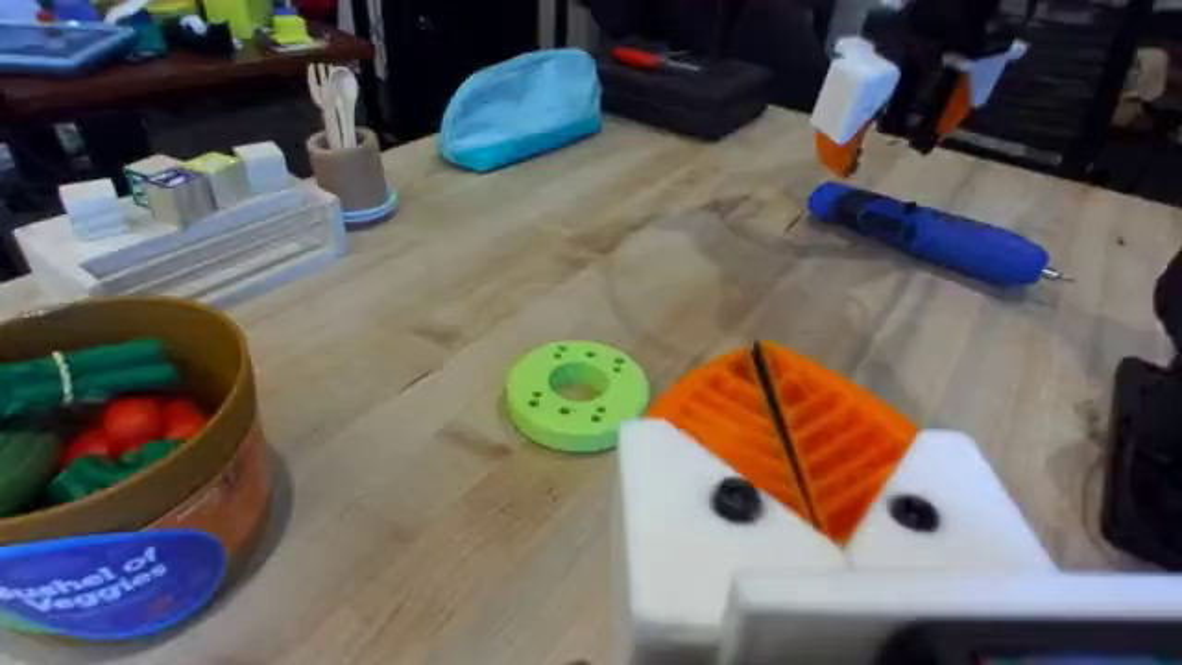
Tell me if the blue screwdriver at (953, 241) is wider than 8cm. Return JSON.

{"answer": false}

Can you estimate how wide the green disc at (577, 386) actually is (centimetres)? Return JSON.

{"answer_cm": 8.6}

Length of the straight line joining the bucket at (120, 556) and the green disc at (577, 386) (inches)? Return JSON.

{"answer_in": 9.9}

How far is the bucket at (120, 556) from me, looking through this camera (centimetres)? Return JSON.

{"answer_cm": 24.8}

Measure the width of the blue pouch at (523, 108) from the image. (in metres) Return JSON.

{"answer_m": 0.097}

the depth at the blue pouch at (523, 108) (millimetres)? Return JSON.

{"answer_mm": 725}

